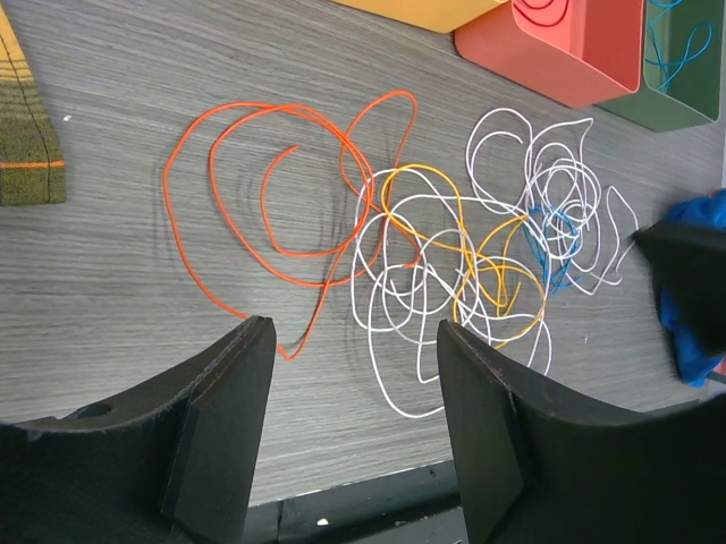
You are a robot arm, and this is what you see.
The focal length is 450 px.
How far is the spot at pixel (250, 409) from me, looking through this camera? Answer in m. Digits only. 0.115
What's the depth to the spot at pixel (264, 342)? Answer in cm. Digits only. 13.2
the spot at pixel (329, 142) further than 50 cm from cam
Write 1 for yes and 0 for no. 0
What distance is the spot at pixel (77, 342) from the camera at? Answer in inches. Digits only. 8.7
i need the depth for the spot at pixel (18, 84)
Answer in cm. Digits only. 19.4
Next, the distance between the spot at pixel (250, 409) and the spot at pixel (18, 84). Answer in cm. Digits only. 18.8
